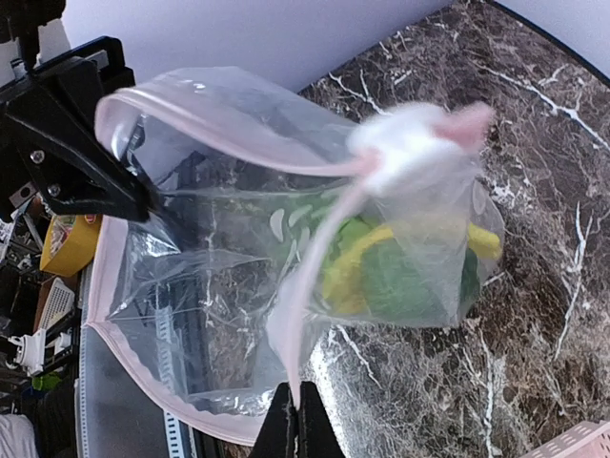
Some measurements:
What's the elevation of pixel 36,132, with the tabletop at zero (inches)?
13.8 inches
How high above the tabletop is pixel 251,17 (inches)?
6.6 inches
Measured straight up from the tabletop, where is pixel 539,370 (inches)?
0.0 inches
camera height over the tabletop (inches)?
13.9 inches
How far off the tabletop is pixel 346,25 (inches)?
1.8 inches
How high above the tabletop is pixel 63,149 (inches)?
13.3 inches
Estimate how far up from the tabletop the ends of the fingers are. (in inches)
10.3 inches
